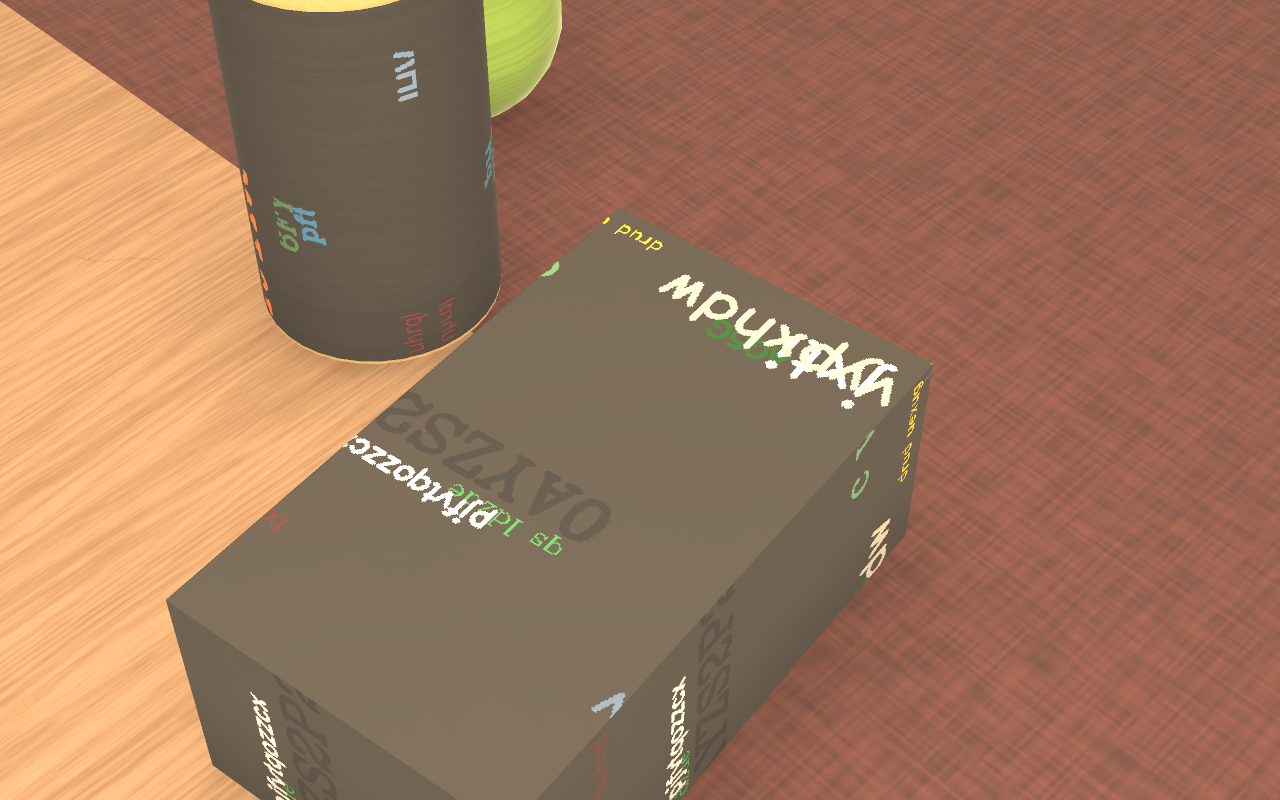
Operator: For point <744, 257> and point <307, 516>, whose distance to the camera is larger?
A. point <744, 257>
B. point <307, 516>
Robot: A. point <744, 257>
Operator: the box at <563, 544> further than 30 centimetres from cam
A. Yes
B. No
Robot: A. Yes
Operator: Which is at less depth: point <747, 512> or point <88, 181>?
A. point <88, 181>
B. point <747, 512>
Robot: B. point <747, 512>
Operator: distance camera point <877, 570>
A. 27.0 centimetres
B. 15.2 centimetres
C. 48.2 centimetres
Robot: C. 48.2 centimetres
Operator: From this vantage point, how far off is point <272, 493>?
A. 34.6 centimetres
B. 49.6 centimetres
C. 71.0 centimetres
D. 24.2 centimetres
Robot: B. 49.6 centimetres
